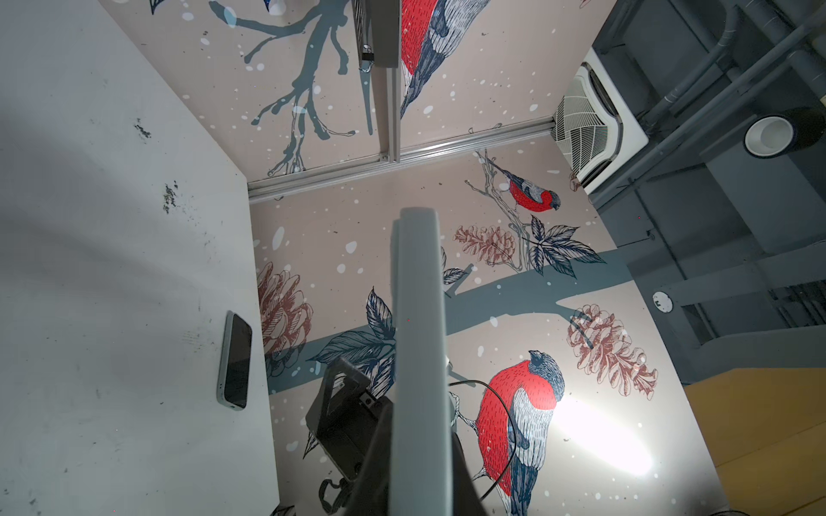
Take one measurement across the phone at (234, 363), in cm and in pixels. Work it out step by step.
Physical size ≈ 15.0 cm
Endpoints: (231, 407), (239, 316)
Size in pixels = √((239 − 231)² + (407 − 316)²) = 91 px
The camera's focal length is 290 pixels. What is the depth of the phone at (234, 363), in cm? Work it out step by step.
Distance = focal length × physical size ÷ size in pixels = 290 × 15.0 ÷ 91 = 47.8 cm
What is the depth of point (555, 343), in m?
0.717
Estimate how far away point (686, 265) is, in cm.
256.2
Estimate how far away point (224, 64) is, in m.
0.535
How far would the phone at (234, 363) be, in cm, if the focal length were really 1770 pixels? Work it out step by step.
Distance = focal length × physical size ÷ size in pixels = 1770 × 15.0 ÷ 91 = 291.8 cm
